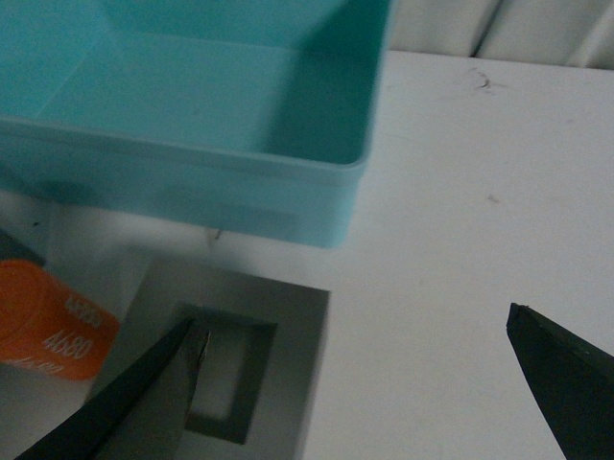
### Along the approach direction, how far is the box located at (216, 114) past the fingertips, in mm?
271 millimeters

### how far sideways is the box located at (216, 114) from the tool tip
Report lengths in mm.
90 millimeters left

